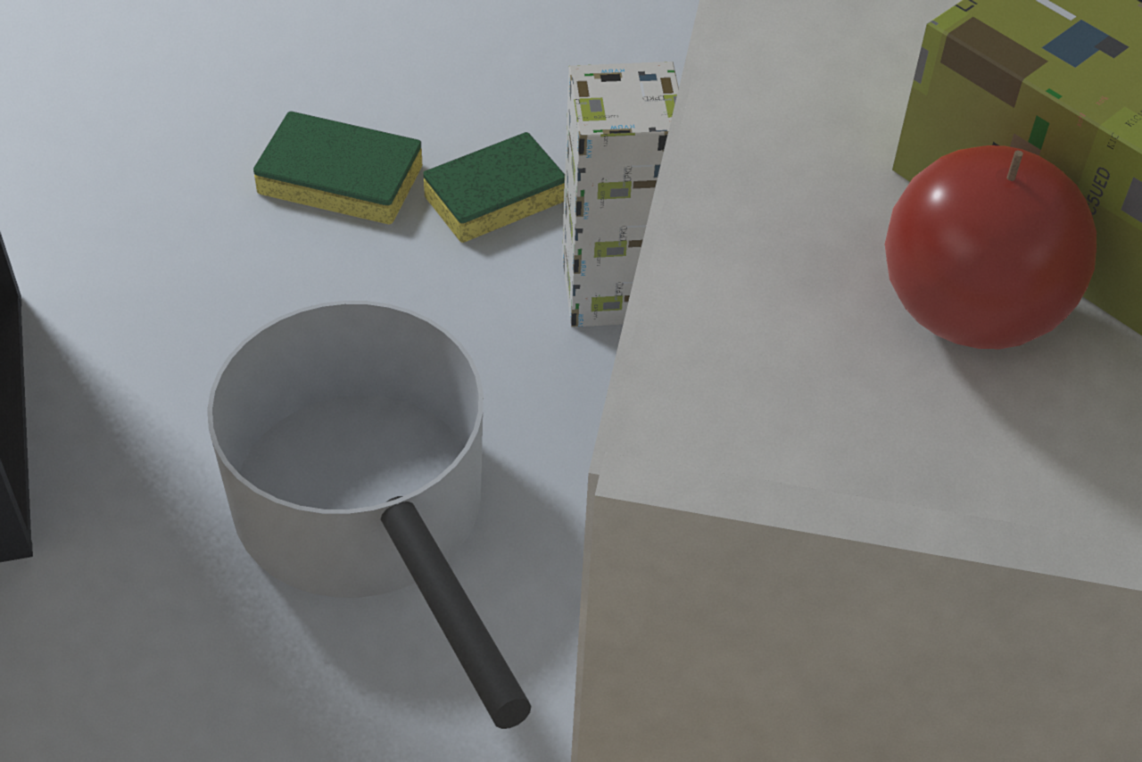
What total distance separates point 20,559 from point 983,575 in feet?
2.457

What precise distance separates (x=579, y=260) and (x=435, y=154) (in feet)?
0.727

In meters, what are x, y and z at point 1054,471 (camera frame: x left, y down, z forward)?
(-0.148, 0.028, 0.518)

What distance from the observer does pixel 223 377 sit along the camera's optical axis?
1.060m

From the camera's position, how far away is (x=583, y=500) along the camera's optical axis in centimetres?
111.9

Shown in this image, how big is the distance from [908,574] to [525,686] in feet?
1.816

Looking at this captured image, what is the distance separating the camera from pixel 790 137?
0.612 meters

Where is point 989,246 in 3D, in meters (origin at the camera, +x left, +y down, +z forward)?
(-0.125, -0.040, 0.505)

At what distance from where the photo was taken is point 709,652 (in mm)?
561

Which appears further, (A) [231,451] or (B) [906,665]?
(A) [231,451]

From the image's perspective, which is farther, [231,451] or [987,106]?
[231,451]

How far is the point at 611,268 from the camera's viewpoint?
1.173 meters

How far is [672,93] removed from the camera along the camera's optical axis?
1105mm

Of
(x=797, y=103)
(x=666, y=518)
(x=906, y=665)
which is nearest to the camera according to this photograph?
(x=666, y=518)

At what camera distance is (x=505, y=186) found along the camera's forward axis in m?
1.270

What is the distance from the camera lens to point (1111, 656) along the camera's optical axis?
0.518 m

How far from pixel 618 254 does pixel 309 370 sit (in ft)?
0.740
